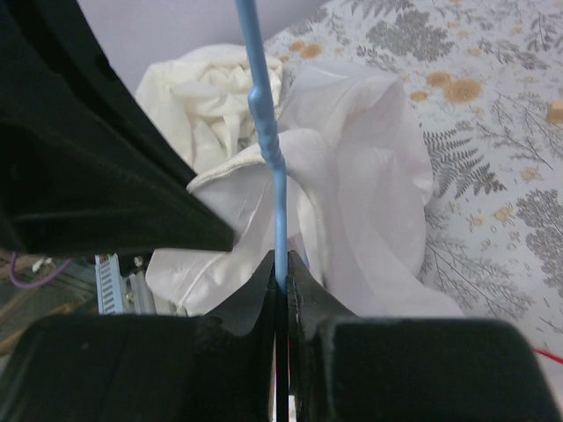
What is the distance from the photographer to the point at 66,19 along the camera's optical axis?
0.10m

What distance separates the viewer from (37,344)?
33 mm

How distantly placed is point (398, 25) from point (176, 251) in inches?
23.33

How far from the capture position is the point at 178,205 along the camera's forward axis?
0.408 feet

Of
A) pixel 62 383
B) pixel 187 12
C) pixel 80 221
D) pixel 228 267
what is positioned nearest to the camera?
pixel 62 383

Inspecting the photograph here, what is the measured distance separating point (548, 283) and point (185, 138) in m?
0.48

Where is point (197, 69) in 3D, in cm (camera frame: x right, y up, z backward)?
(-13.8, 23.1, -54.1)

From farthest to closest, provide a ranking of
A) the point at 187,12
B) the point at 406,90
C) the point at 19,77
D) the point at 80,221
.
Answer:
the point at 187,12
the point at 406,90
the point at 80,221
the point at 19,77

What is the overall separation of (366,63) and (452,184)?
0.27 metres

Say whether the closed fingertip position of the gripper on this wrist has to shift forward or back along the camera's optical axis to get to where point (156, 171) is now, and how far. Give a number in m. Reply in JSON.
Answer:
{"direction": "back", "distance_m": 0.030}

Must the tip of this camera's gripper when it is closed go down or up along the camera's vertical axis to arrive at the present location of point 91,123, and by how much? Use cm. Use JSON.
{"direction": "up", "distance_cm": 4.6}

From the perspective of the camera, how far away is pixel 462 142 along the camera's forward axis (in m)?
0.43

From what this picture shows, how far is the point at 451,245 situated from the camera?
372 mm

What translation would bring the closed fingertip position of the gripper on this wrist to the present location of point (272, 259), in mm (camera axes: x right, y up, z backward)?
(-4, 2, 20)

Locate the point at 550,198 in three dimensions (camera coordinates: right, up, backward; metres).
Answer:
(0.282, 0.018, -0.361)

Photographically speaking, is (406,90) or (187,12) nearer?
(406,90)

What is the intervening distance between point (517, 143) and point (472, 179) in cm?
7.0

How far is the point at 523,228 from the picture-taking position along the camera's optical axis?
14.00 inches

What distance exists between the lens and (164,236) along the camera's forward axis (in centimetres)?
13.8

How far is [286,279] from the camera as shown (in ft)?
0.36

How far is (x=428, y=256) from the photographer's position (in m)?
0.38

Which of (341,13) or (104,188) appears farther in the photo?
(341,13)

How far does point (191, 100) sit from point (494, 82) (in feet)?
1.40

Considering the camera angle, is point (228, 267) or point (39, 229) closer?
point (39, 229)

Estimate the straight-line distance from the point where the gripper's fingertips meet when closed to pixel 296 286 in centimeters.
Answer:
4.9

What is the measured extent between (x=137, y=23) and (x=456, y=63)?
1.812 feet

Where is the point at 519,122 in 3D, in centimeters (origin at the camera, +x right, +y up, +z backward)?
(28.7, 11.3, -41.5)
